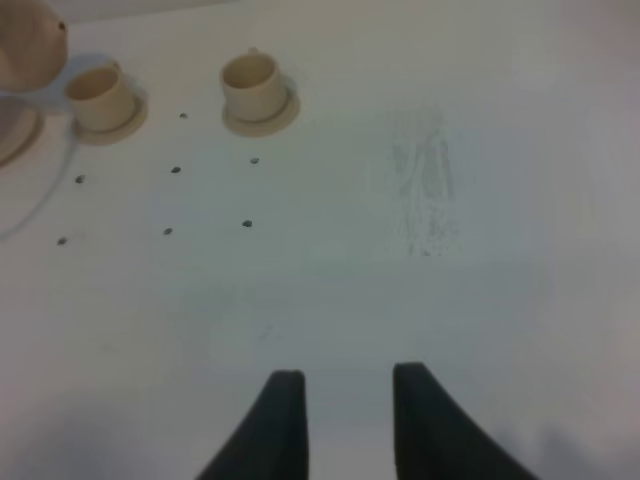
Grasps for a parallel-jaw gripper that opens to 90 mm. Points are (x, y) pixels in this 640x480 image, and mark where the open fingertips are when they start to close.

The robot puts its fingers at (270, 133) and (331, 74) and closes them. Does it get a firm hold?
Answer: No

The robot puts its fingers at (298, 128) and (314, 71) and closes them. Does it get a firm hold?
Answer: No

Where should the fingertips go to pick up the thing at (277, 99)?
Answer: [[216, 108], [297, 85]]

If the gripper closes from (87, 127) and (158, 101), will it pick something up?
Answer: No

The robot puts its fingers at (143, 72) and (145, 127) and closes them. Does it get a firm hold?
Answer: No

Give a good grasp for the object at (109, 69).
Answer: [[66, 126], [144, 91]]

